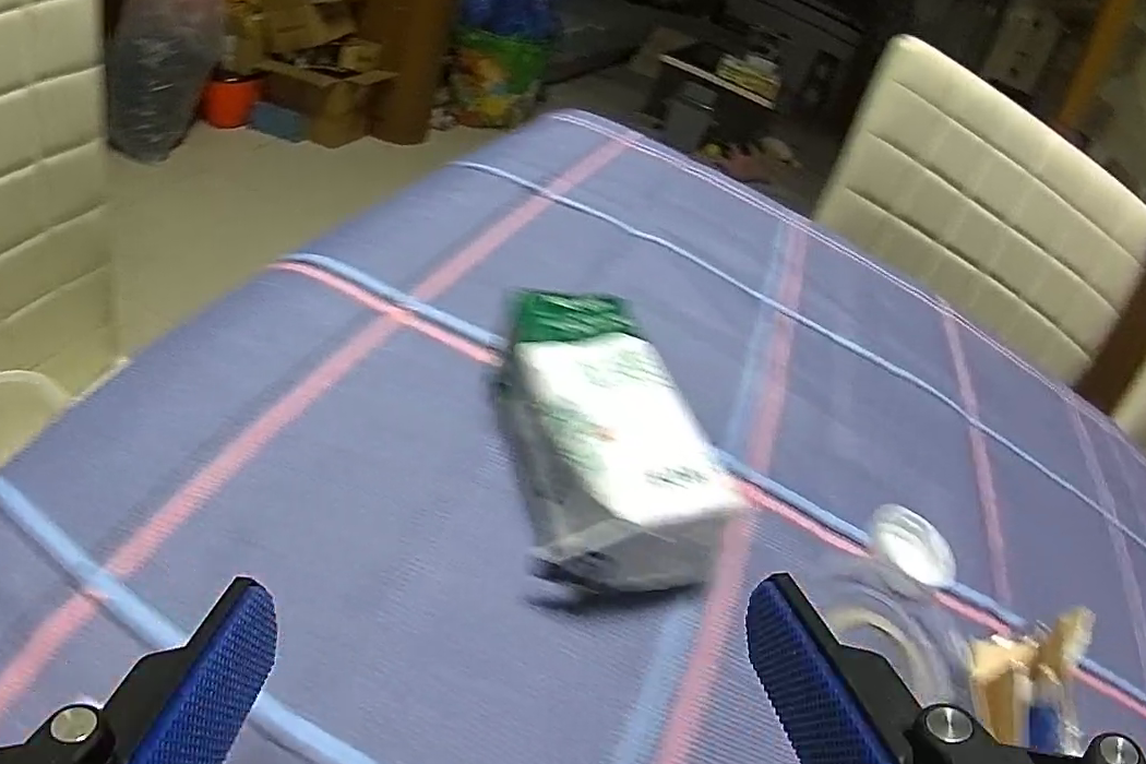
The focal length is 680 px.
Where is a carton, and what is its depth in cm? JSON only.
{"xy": [630, 500], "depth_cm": 18.4}
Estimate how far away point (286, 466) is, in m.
0.21
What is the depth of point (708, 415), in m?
0.29
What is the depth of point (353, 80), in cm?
196.6
